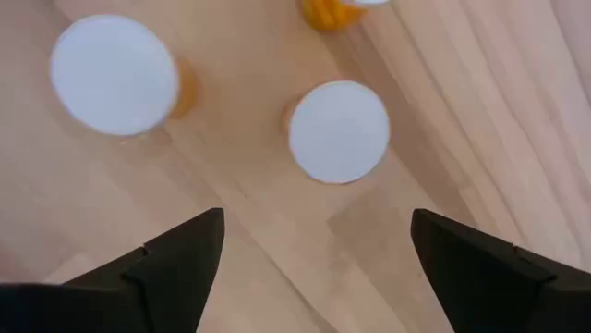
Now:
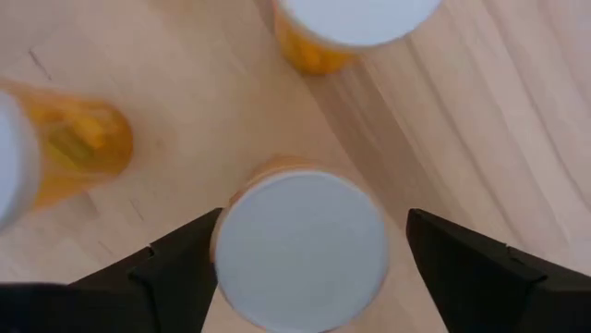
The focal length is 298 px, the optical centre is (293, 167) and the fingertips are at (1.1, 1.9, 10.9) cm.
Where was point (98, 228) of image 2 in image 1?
[173, 154]
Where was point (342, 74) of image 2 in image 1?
[347, 32]
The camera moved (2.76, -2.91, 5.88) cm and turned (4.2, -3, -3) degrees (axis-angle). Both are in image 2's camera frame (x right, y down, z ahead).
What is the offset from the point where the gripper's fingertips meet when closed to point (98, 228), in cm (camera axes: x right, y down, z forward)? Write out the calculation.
In image 1: (173, 154)
Lens distortion: small
Corrected for the turn = (173, 154) rotated by (-4.2, 3, 3) degrees = (191, 170)
Disparity in x = 191 − 98 = 93 px
Pixels from centre = 191 − 293 = -102 px
Depth = (focal length × move right − pixels from centre × move ahead) ÷ disparity = (298 × 2.76 − (-102) × 5.88) ÷ 93 = (822.48 − (-599.76)) ÷ 93 = 1422.24 ÷ 93 = 15.3 cm
Right of the camera = (x − centre x) × depth ÷ focal length = (98 − 293) × 15.3 ÷ 298 = -10.0 cm
Down from the camera = (y − centre y) × depth ÷ focal length = (228 − 167) × 15.3 ÷ 298 = 3.1 cm
Offset = (right, down, depth) − fingertips = (-10.0, 3.1, 15.3) − (1.1, 1.9, 10.9) = (-11.1, 1.2, 4.4) cm
Between the fingers? no
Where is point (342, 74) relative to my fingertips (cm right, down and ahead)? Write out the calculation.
In image 1: (347, 32)
Lens distortion: small
Corrected for the turn = (347, 32) rotated by (-4.2, 3, 3) degrees = (368, 59)
Disparity in x = 368 − 342 = 26 px
Pixels from centre = 368 − 293 = 75 px
Depth = (focal length × move right − pixels from centre × move ahead) ÷ disparity = (298 × 2.76 − 75 × 5.88) ÷ 26 = (822.48 − 441) ÷ 26 = 381.48 ÷ 26 = 14.7 cm
Right of the camera = (x − centre x) × depth ÷ focal length = (342 − 293) × 14.7 ÷ 298 = 2.4 cm
Down from the camera = (y − centre y) × depth ÷ focal length = (74 − 167) × 14.7 ÷ 298 = -4.6 cm
Offset = (right, down, depth) − fingertips = (2.4, -4.6, 14.7) − (1.1, 1.9, 10.9) = (1.3, -6.5, 3.8) cm
Between the fingers? no
